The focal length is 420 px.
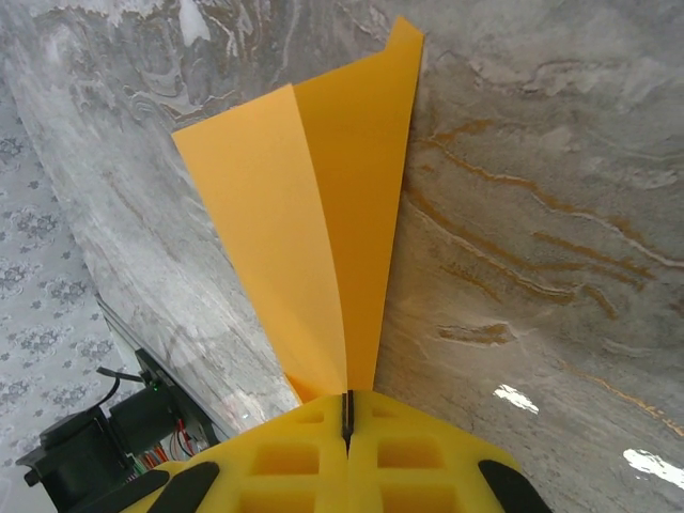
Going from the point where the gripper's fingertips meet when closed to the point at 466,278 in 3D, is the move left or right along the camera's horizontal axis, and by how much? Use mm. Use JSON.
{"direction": "right", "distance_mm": 31}

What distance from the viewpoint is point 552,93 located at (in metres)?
0.077

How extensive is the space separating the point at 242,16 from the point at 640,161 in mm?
120

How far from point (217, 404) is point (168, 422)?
147 mm

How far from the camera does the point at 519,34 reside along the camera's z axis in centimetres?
7.7

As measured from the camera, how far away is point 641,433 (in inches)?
3.55

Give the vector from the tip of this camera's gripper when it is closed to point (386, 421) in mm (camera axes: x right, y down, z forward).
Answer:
(7, -5, -17)

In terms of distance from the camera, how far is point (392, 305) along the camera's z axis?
0.135 meters

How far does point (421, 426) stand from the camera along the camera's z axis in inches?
2.89

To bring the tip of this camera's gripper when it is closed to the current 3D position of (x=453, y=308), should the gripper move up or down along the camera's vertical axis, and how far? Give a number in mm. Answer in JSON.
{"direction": "up", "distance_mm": 21}

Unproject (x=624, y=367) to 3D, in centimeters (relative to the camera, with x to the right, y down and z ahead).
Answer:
(5.9, 2.3, 8.7)

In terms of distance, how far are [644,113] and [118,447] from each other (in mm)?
517

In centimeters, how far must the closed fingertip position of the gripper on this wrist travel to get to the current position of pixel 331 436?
2.3

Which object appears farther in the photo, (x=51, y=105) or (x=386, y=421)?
(x=51, y=105)

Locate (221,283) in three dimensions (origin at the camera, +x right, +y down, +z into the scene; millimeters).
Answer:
(-70, 15, 240)

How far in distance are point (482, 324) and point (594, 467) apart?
0.044 meters

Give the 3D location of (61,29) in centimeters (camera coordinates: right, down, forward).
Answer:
(-18.6, -15.0, 27.2)

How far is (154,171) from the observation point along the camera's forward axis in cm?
24.8

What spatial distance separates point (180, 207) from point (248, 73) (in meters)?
0.122

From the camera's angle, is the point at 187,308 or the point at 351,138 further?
the point at 187,308

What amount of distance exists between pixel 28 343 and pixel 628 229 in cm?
80.6

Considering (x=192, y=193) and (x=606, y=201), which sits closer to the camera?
(x=606, y=201)

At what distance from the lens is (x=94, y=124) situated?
0.300m

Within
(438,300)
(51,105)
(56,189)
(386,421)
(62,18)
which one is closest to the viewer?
(386,421)

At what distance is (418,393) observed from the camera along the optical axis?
144 mm

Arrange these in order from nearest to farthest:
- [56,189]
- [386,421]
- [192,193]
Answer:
[386,421] → [192,193] → [56,189]

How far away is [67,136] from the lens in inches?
14.89
